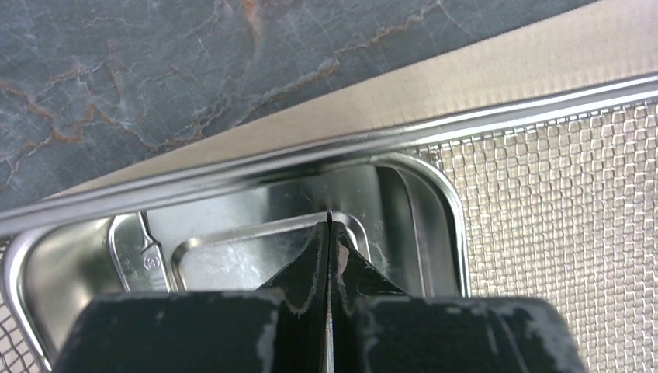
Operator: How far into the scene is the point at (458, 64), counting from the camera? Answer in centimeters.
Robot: 15.2
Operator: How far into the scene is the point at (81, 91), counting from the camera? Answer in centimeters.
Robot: 15.1
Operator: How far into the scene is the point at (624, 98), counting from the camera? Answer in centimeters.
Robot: 8.8
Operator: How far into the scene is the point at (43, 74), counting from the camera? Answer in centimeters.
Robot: 14.9
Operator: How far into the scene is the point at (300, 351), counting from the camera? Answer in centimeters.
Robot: 5.0
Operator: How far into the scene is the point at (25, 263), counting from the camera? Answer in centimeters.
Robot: 11.6
